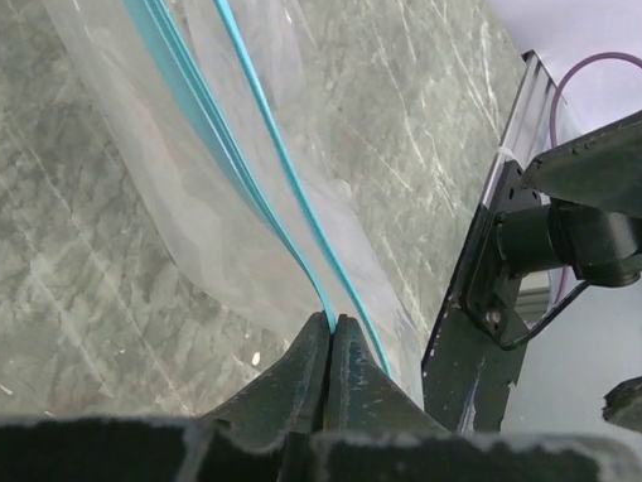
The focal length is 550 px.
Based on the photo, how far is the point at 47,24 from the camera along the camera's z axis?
0.974ft

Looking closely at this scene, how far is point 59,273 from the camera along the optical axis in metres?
0.276

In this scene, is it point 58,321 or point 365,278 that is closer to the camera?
point 58,321

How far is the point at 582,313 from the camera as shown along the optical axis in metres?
0.635

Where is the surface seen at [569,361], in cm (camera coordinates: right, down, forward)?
(28.1, 13.6, 59.0)

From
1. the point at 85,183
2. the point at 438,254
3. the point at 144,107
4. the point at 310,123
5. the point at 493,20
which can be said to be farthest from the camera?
the point at 493,20

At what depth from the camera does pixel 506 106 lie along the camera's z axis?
0.611m

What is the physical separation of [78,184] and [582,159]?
240mm

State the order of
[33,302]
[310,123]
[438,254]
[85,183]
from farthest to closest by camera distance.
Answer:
[438,254] → [310,123] → [85,183] → [33,302]

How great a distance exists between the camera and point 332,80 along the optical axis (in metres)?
0.431

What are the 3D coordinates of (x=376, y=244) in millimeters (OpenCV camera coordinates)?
(44, 3, 426)

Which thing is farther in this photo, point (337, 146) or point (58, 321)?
point (337, 146)

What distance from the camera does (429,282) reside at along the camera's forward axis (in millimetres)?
461

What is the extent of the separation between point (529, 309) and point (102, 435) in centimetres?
55.4

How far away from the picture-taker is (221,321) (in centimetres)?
32.7

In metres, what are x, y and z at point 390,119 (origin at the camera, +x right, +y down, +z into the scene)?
(0.061, -0.104, 0.469)

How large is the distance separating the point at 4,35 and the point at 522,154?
504mm

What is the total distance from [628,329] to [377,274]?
0.502 meters

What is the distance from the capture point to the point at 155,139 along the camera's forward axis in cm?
32.1

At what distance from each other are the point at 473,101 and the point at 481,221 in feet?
0.437

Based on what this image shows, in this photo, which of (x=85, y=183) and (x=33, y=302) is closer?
(x=33, y=302)

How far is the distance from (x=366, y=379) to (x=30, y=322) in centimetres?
22.1

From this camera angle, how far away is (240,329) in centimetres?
33.4
